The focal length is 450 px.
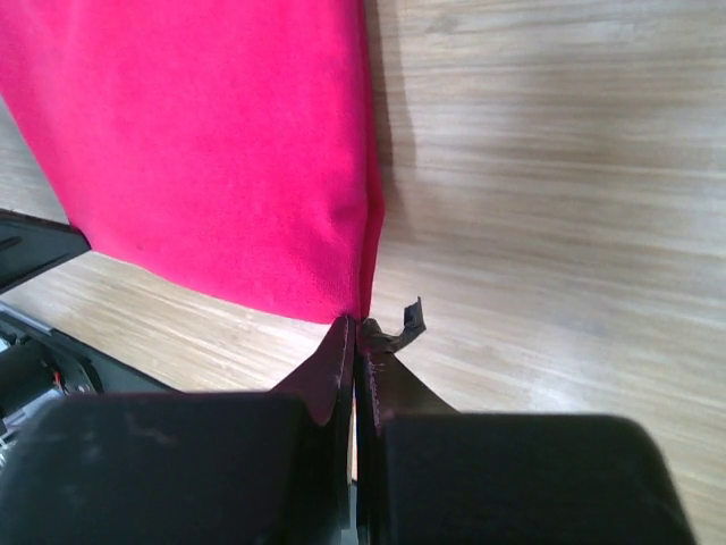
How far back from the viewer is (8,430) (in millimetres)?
447

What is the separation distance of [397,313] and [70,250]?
0.224 m

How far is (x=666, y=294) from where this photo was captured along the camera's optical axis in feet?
0.417

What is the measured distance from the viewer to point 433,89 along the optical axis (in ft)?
0.441

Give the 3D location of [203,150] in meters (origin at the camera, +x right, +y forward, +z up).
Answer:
(-0.070, 0.191, 0.052)

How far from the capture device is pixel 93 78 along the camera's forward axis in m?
0.208

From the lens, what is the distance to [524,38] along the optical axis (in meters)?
0.115

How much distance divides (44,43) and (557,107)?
0.244 m

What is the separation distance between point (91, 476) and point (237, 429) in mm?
10

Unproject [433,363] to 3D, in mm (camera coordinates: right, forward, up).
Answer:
(30, 191, -39)

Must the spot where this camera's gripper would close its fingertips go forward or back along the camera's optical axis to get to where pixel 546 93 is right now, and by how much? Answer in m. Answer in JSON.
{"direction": "back", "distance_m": 0.031}

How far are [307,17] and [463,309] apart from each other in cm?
11.3

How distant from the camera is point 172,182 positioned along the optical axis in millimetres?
212

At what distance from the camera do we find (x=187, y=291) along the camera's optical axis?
0.894 feet

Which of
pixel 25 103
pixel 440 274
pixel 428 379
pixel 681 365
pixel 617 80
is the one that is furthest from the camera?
pixel 25 103

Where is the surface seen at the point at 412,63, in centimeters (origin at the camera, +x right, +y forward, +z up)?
(1.4, 13.4, 6.3)

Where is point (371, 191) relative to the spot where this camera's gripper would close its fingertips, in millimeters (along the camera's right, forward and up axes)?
(5, 10, 47)

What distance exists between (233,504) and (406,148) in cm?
13.4

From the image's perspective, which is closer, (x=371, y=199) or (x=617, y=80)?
(x=617, y=80)

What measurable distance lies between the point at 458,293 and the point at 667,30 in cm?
9.7

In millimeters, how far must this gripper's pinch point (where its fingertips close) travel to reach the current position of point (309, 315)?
54

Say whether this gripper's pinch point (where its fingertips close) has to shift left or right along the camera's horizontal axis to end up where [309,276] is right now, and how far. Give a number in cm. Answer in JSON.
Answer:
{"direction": "left", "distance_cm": 2.1}

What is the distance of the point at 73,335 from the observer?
0.435 m

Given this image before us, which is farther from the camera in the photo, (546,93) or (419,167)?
(419,167)

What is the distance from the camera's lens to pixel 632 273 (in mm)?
129

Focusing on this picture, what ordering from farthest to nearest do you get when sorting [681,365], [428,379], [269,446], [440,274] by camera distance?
1. [428,379]
2. [440,274]
3. [681,365]
4. [269,446]

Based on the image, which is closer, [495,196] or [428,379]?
[495,196]
